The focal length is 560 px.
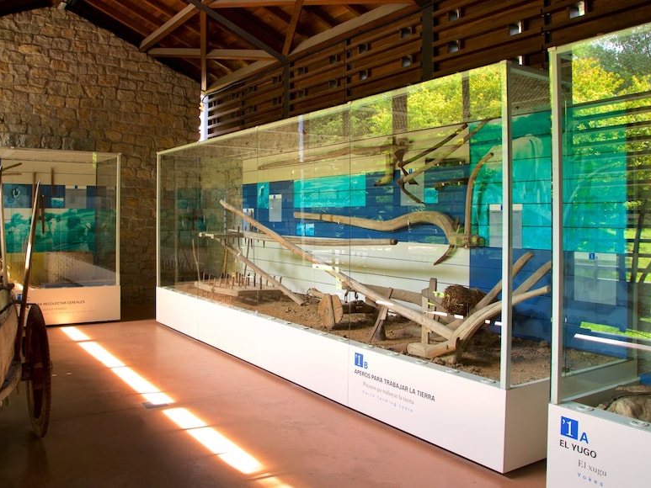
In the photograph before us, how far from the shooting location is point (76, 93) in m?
9.18

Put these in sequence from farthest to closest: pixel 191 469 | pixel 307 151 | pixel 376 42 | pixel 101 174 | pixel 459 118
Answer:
pixel 101 174 → pixel 376 42 → pixel 307 151 → pixel 459 118 → pixel 191 469

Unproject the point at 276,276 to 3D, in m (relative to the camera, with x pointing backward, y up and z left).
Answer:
(-5.58, -0.33, 0.49)

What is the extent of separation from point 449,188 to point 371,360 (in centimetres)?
134

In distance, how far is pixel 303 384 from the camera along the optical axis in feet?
15.7

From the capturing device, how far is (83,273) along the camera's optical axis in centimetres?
793

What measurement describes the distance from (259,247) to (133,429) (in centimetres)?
241

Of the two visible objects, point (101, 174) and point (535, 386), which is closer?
point (535, 386)

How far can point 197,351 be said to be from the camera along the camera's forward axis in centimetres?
617

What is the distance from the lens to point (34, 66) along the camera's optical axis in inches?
348

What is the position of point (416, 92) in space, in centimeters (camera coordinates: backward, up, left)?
(-391, 105, -63)

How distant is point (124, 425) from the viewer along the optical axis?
12.7 ft

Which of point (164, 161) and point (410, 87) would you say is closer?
point (410, 87)

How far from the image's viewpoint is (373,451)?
11.5 feet

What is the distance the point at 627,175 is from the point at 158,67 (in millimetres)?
8981

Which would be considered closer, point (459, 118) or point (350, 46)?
point (459, 118)

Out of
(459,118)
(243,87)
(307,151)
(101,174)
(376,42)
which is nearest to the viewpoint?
(459,118)

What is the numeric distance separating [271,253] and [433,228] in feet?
6.80

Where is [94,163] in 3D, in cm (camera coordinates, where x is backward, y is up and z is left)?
(-795, 118, 339)

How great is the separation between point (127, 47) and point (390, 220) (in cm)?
762

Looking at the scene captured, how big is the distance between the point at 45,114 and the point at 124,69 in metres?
1.63

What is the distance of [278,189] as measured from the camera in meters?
5.36

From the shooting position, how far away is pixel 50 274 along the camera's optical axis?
25.3ft
